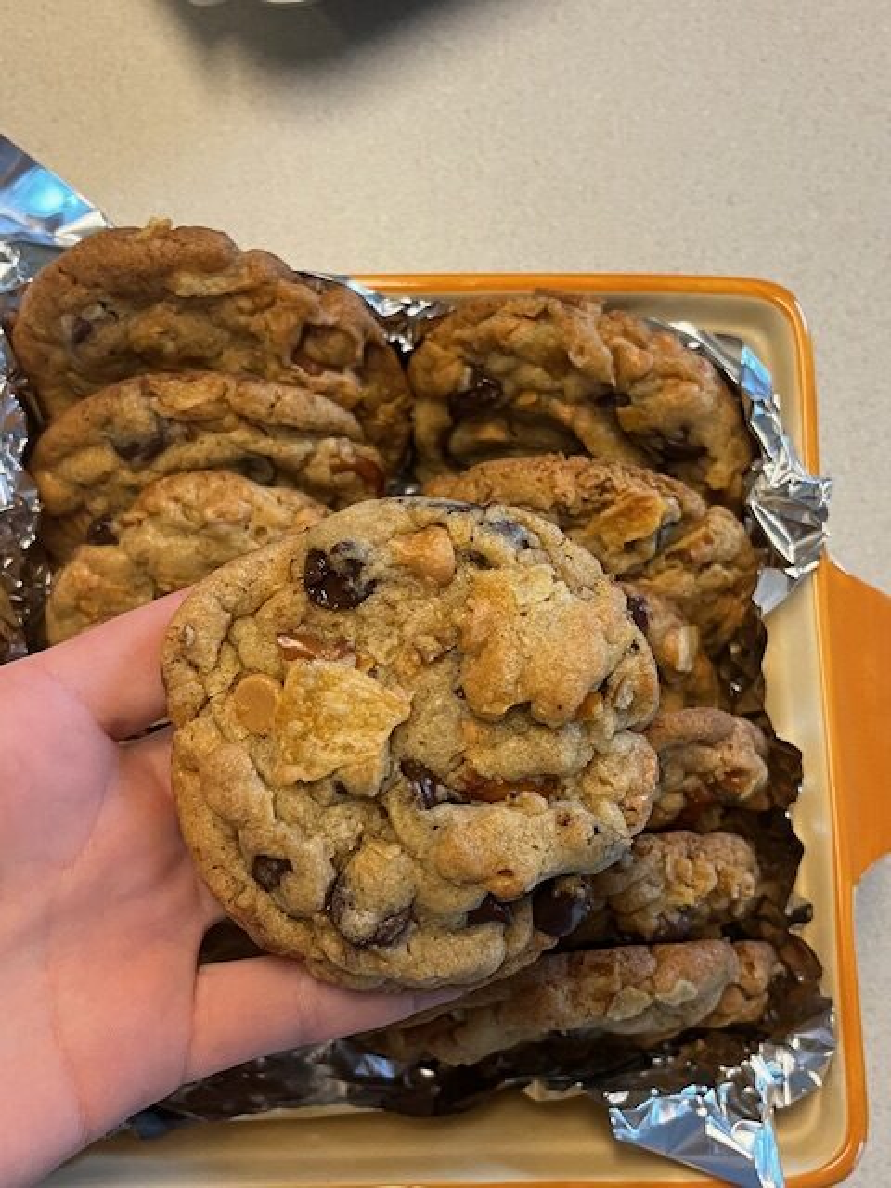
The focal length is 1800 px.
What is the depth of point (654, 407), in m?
0.38
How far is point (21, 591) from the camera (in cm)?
39.1
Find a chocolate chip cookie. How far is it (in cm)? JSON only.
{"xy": [409, 736], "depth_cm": 32.3}
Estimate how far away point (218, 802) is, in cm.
32.1
